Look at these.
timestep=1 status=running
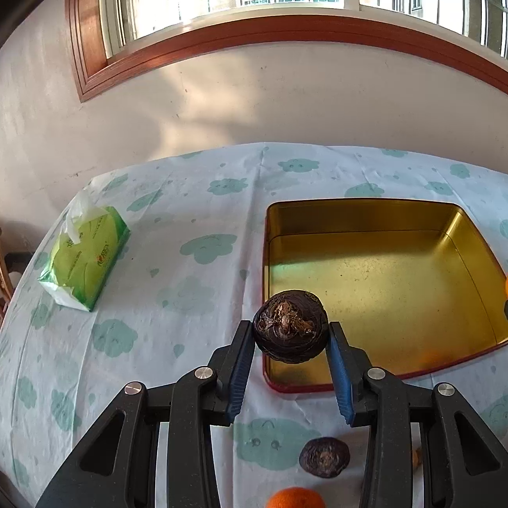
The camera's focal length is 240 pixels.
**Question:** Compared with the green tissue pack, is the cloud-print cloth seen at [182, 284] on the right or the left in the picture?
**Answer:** right

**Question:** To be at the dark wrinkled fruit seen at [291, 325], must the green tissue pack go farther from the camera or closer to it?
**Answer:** closer

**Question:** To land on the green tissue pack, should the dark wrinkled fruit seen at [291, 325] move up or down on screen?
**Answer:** up

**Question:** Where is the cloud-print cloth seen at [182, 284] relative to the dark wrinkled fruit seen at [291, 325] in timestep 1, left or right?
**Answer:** left

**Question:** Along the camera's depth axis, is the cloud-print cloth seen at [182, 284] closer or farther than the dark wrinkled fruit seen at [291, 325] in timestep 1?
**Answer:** farther

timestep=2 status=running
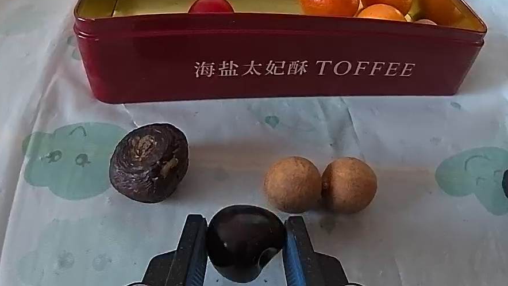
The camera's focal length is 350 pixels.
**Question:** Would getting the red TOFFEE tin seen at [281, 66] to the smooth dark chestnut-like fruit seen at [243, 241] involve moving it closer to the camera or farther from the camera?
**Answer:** closer

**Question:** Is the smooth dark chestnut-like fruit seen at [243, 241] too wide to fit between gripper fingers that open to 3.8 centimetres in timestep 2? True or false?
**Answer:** false

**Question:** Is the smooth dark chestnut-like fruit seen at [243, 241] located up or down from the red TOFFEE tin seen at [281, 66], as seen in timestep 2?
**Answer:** down

